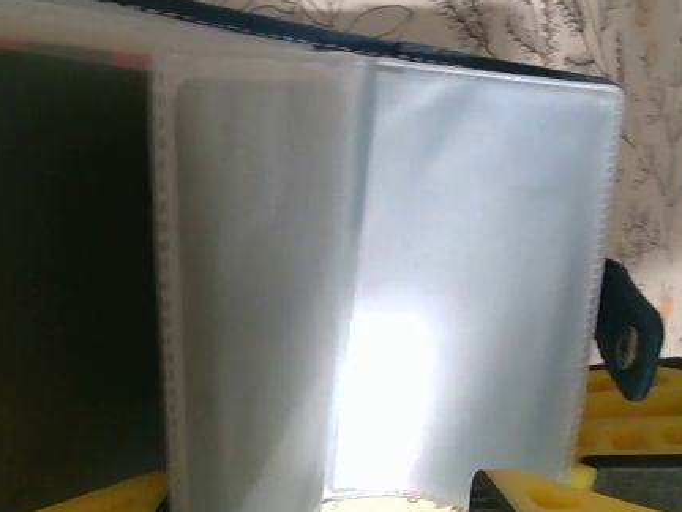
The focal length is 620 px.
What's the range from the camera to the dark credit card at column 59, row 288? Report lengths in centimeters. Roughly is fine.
9cm.

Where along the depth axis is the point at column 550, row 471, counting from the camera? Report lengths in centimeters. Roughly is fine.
13cm.

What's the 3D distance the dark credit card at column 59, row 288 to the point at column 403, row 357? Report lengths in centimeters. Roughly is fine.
8cm.

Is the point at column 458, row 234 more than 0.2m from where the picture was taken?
Nope.

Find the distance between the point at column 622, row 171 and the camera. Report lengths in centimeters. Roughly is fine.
22cm.

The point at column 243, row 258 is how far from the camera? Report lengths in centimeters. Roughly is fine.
9cm.

